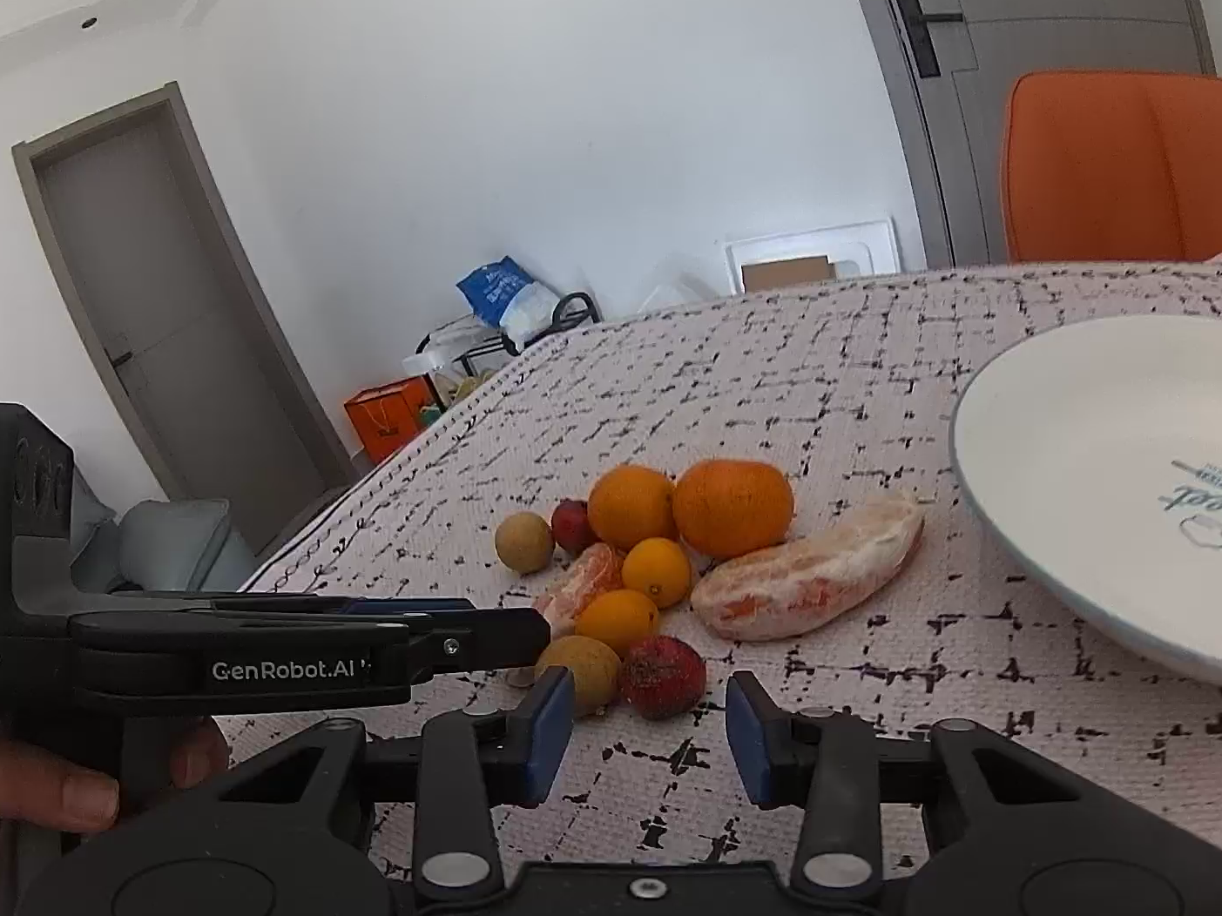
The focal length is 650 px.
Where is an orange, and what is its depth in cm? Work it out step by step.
Position in the image: (631, 500)
Edge pixels: (588, 510), (671, 504)
Size in pixels = √((671 − 588)² + (510 − 504)²) = 83 px
Actual size ≈ 3.3 cm
Depth = focal length × actual size / size in pixels = 650 × 3.3 / 83 = 25.8 cm
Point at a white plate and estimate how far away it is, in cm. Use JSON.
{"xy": [1144, 461], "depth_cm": 19.3}
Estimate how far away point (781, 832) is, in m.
0.147
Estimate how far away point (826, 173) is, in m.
1.438
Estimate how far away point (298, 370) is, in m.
2.435
